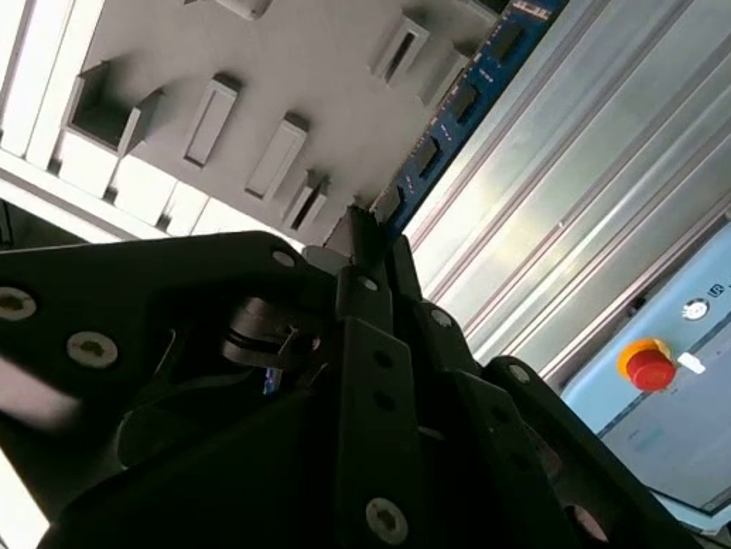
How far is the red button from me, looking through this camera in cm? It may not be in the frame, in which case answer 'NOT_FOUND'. approximately 39.0 cm
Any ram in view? yes
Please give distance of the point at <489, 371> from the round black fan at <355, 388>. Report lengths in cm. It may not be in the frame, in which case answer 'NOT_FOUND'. NOT_FOUND
